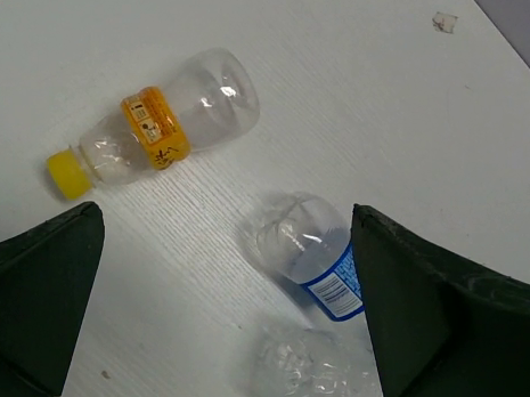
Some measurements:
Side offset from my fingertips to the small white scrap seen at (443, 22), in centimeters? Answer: Right by 20.7 centimeters
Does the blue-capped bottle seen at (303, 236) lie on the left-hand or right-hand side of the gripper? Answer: Right
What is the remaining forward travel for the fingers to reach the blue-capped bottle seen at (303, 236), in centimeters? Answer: About 7.9 centimeters
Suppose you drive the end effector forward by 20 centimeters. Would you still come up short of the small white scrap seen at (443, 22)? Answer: Yep
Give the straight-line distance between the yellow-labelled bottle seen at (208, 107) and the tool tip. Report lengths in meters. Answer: About 0.171 meters
